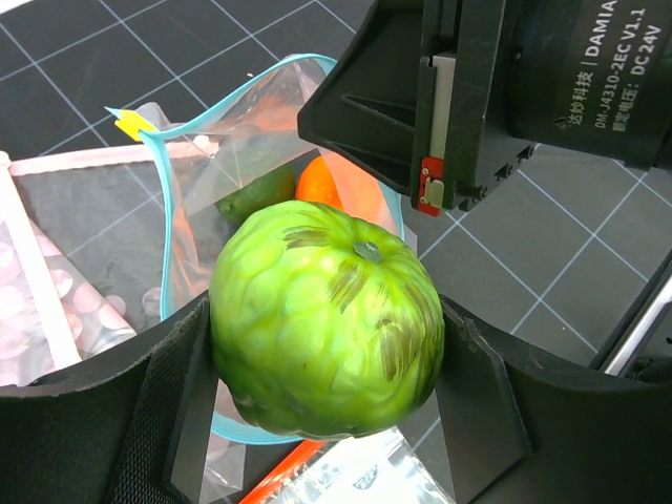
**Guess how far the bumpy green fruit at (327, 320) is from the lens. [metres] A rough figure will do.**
The bumpy green fruit at (327, 320) appears at a camera distance of 0.10 m.

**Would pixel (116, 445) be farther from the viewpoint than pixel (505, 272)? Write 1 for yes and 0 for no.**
0

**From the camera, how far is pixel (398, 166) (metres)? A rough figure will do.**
Relative to the camera, pixel (398, 166) sits at a depth of 0.15 m.

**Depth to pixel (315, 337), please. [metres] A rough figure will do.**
Relative to the camera, pixel (315, 337) sits at a depth of 0.10 m.

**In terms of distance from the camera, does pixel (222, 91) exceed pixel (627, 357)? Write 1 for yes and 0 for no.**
1

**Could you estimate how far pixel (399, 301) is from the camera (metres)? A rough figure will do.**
The photo places pixel (399, 301) at a depth of 0.10 m.

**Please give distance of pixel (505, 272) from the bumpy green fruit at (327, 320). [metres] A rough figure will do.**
From pixel (505, 272) to the bumpy green fruit at (327, 320) it is 0.35 m.

